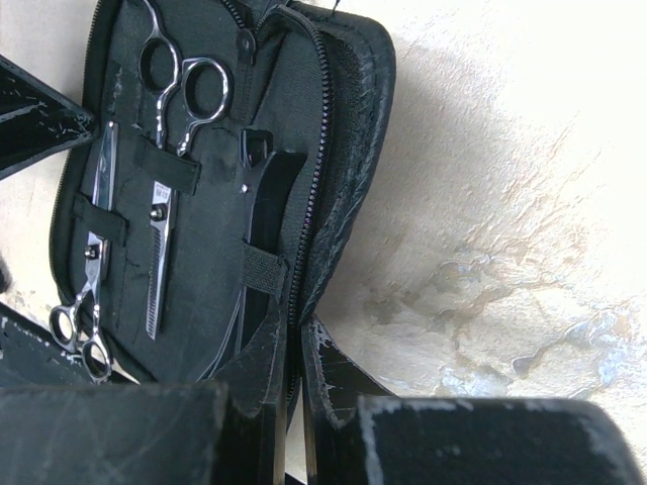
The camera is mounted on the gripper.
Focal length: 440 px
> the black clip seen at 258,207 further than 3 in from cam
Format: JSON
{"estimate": true}
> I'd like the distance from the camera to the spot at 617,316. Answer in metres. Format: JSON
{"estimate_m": 0.145}
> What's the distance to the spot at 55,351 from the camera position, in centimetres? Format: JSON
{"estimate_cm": 29.0}
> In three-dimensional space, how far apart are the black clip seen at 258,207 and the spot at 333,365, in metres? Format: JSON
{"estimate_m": 0.075}
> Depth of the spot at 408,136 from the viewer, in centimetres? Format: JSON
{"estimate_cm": 16.3}
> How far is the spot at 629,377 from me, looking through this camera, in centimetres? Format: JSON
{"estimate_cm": 14.6}
